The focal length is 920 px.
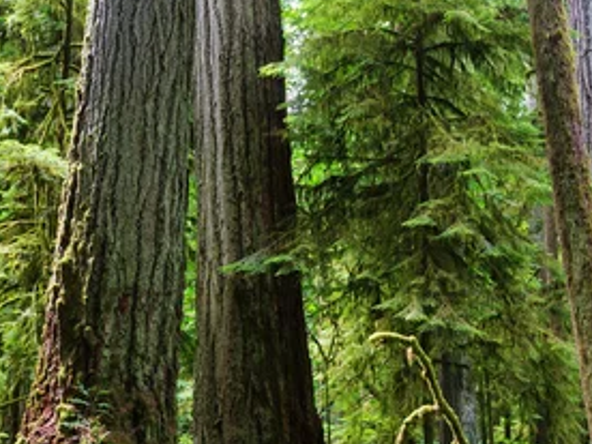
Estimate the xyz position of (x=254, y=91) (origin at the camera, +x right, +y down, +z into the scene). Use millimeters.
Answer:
(-382, -1201, 8397)

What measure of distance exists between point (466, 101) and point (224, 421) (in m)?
3.43

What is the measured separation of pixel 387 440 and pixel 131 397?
3650mm

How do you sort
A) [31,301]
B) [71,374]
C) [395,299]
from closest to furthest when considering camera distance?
[71,374] → [395,299] → [31,301]

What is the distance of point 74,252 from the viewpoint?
514cm

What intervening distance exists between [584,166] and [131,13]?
2776 millimetres

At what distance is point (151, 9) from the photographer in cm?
541

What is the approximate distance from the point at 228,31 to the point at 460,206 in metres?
2.84

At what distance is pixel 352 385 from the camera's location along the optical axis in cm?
783

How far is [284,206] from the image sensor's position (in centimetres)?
827

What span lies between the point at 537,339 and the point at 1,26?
269 inches

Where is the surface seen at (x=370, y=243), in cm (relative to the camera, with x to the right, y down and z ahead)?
(62, 17, 771)

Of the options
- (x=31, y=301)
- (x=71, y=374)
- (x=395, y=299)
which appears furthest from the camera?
(x=31, y=301)

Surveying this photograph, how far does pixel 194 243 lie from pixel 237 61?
281 centimetres

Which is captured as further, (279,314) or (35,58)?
(35,58)

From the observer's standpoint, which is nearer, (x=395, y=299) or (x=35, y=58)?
(x=395, y=299)

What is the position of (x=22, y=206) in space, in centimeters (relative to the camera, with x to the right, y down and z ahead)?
(-246, -14, 840)

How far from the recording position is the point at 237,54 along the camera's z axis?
847 cm

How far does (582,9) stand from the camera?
994 centimetres

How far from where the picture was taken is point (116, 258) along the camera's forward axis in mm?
5106

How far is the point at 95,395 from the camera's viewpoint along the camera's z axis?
4934 millimetres

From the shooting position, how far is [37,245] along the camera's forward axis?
838 cm

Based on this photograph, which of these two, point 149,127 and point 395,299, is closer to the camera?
point 149,127
